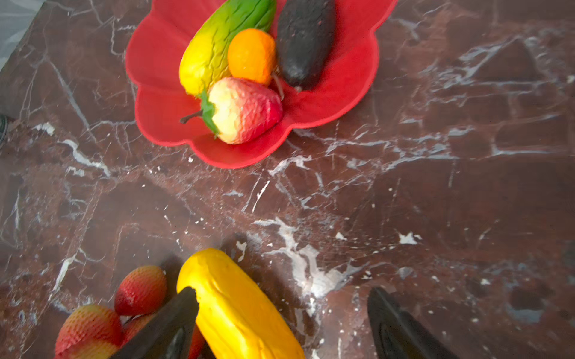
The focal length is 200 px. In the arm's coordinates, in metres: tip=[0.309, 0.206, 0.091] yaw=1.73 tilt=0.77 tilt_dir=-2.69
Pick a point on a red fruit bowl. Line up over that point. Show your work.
Red fruit bowl: at (351, 71)
Spot straight below the gripper: (304, 270)
Gap right in the picture ~ 0.049 m
Gap up in the picture ~ 0.145 m
Picture right, in the arm's axes = (cos(yaw), sin(yaw)) = (cos(1.73), sin(1.73)) = (-0.159, 0.987)
Picture up, in the arm's axes = (-sin(yaw), cos(yaw)) = (-0.987, -0.159)
Move = gap right * picture right + gap up * picture up = 0.049 * (-0.159, 0.987) + 0.145 * (-0.987, -0.159) = (-0.151, 0.025) m
New position = tip + move = (0.309, 0.206) + (-0.151, 0.025) = (0.158, 0.231) m
Length of the move = sqrt((-0.151)**2 + 0.025**2) = 0.153 m
Lined up to begin with (within 0.02 m)? 0.153 >= 0.02, so no
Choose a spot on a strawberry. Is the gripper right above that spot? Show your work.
Strawberry: at (243, 109)
Spot straight below the gripper: (304, 270)
Gap right in the picture ~ -0.035 m
Gap up in the picture ~ 0.116 m
Picture right, in the arm's axes = (cos(yaw), sin(yaw)) = (cos(1.73), sin(1.73)) = (-0.159, 0.987)
Picture up, in the arm's axes = (-sin(yaw), cos(yaw)) = (-0.987, -0.159)
Move = gap right * picture right + gap up * picture up = -0.035 * (-0.159, 0.987) + 0.116 * (-0.987, -0.159) = (-0.109, -0.053) m
New position = tip + move = (0.309, 0.206) + (-0.109, -0.053) = (0.200, 0.153) m
Length of the move = sqrt((-0.109)**2 + (-0.053)**2) = 0.121 m
Lined up (within 0.02 m)? 0.121 >= 0.02, so no
